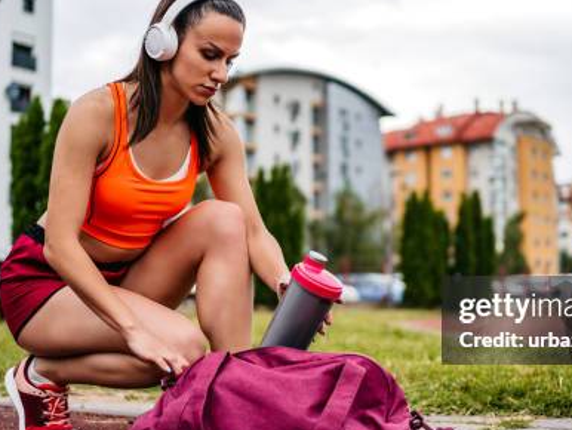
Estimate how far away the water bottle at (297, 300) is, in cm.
316.6
